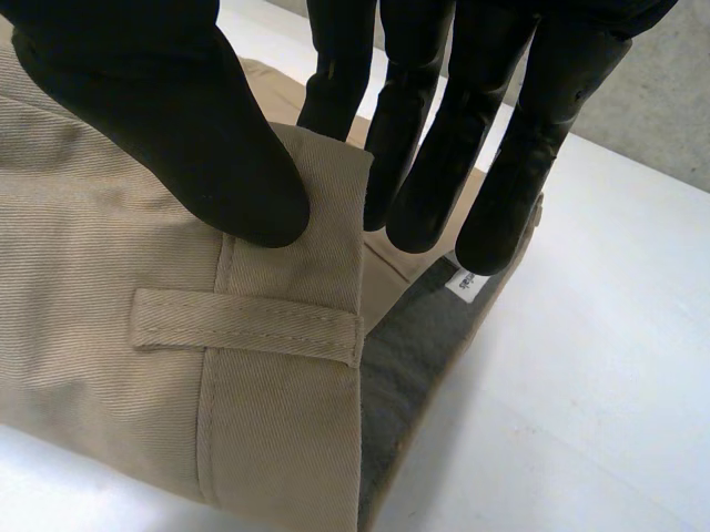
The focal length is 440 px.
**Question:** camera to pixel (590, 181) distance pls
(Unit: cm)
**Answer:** 46.3 cm.

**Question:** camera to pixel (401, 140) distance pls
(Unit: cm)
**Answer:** 13.9 cm.

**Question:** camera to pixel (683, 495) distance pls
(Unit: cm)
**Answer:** 18.4 cm.

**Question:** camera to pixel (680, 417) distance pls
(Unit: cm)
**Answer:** 21.9 cm.

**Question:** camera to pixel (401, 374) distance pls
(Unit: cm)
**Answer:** 19.4 cm.

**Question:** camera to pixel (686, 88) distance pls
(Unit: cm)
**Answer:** 53.0 cm.

